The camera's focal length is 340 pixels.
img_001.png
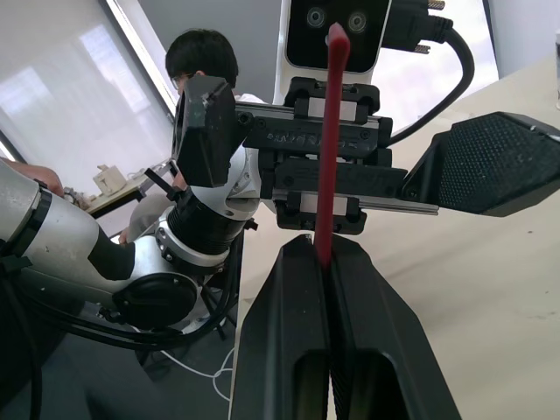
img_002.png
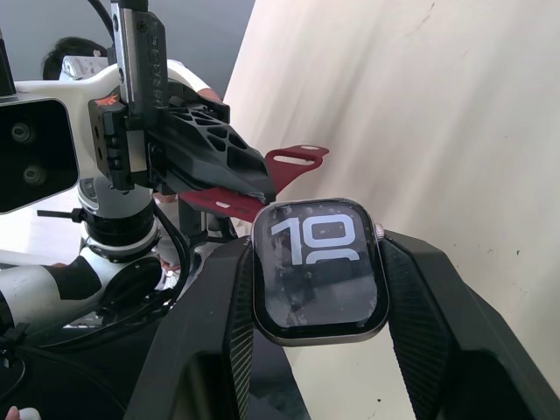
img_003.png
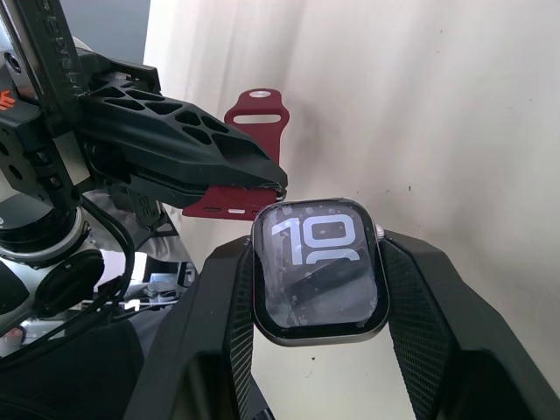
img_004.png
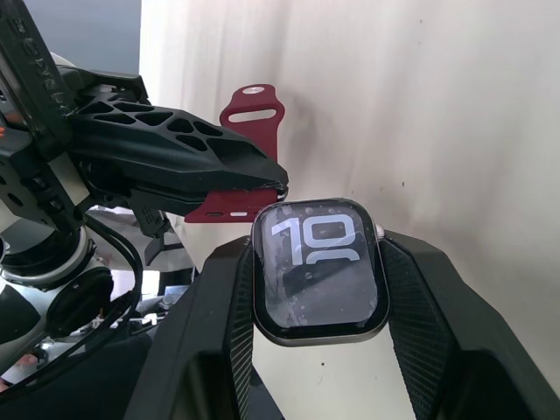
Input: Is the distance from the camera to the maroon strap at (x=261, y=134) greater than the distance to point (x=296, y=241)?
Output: yep
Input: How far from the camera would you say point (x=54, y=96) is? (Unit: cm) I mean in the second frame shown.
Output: 14.2 centimetres
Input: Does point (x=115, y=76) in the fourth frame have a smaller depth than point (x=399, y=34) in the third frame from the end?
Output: yep
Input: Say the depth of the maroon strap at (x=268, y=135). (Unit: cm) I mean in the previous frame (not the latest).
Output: 15.3 centimetres
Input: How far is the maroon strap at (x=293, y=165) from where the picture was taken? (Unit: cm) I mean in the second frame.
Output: 15.4 centimetres
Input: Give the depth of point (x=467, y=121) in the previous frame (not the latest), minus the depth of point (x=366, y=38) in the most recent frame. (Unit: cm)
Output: -3.0 centimetres
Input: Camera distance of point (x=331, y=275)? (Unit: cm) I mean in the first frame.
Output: 7.2 centimetres
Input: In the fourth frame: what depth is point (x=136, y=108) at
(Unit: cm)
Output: 11.6 centimetres
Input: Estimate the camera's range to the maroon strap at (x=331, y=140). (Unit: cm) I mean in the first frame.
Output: 7.3 centimetres
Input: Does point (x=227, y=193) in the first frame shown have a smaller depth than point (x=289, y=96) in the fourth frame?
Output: nope
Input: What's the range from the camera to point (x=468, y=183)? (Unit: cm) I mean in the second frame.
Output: 15.7 centimetres
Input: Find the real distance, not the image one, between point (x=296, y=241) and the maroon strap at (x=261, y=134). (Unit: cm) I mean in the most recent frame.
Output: 7.1 centimetres
